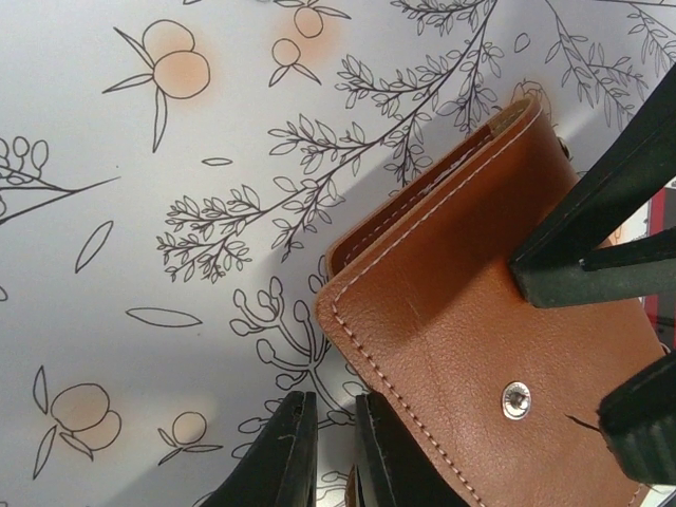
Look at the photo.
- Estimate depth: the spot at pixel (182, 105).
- 3.5 inches.
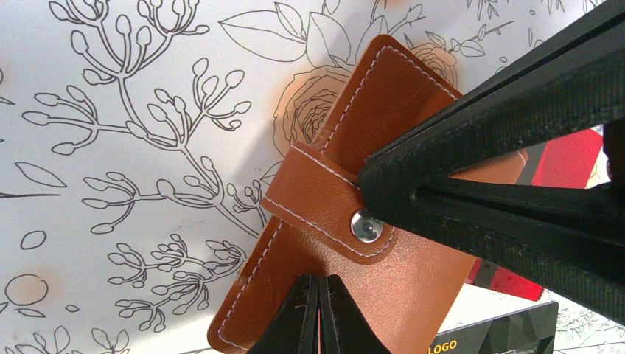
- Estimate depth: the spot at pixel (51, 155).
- 3.2 inches.
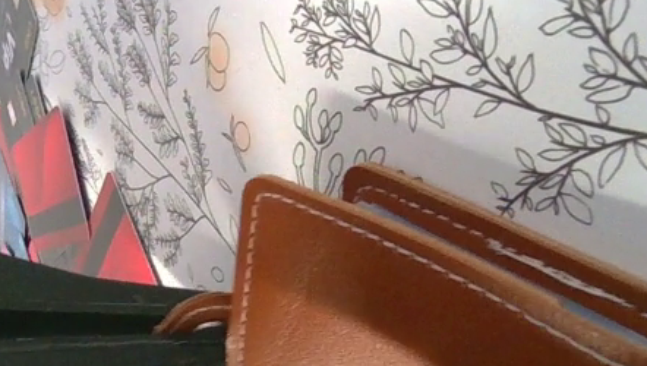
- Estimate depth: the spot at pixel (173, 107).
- 6.6 inches.
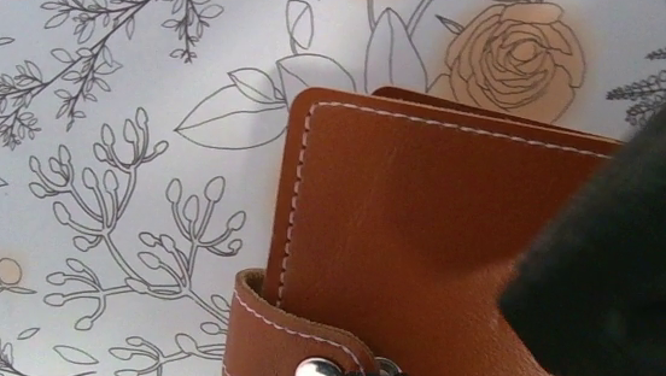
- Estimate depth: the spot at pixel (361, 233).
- 3.7 inches.
